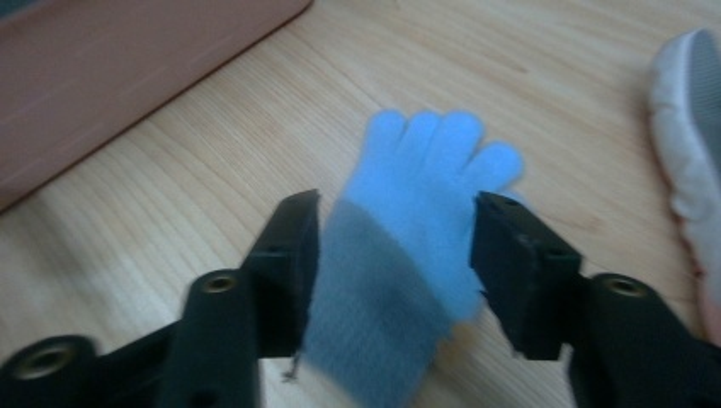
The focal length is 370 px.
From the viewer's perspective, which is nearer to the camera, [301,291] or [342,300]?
[301,291]

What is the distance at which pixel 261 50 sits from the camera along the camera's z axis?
0.744 ft

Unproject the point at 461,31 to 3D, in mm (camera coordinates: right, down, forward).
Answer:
(61, -104, 221)

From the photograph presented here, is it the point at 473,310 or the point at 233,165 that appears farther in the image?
the point at 233,165

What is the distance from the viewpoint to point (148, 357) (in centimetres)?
6.2

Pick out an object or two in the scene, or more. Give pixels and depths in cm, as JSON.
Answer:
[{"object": "glove", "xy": [415, 221], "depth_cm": 15.3}]

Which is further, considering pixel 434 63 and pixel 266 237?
pixel 434 63

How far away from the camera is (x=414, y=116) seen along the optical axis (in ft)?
0.621

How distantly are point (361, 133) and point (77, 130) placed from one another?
0.141m

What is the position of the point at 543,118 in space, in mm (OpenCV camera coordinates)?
(93, -43, 186)

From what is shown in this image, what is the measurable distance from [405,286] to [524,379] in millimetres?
54

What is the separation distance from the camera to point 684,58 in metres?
0.156

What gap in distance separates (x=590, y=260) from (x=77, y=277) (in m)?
0.222

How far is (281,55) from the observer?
22.3 centimetres

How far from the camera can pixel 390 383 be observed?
133mm

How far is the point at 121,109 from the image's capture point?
0.192 meters

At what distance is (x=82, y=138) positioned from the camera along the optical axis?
7.35 inches

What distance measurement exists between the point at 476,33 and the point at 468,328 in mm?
172
